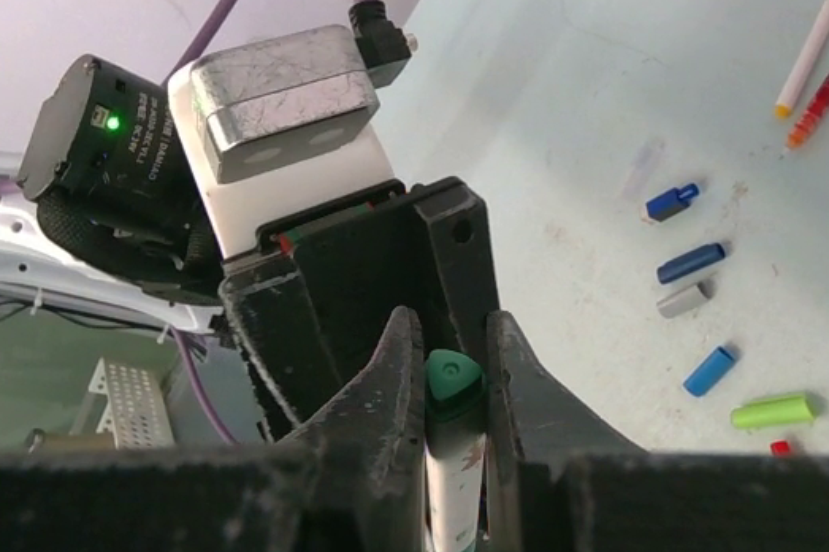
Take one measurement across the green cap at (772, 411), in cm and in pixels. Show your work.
Physical size ≈ 4.0 cm
Edges: (730, 417), (810, 406)
Size in the image = √((810 - 730)² + (417 - 406)²) = 81 px
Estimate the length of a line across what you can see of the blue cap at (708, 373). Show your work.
Physical size ≈ 3.1 cm
Edges: (690, 392), (729, 353)
Size in the image = √((729 - 690)² + (392 - 353)²) = 55 px
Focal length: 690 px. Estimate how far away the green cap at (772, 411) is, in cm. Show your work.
Depth = focal length × physical size / size in the image = 690 × 4.0 / 81 = 34.1 cm
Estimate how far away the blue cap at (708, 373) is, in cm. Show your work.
Depth = focal length × physical size / size in the image = 690 × 3.1 / 55 = 38.9 cm
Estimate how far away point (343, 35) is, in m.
0.171
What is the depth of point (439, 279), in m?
0.206
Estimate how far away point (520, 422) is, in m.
0.084
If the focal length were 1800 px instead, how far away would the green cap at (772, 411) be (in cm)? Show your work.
Depth = focal length × physical size / size in the image = 1800 × 4.0 / 81 = 88.9 cm
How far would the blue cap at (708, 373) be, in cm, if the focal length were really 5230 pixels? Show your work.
Depth = focal length × physical size / size in the image = 5230 × 3.1 / 55 = 294.8 cm
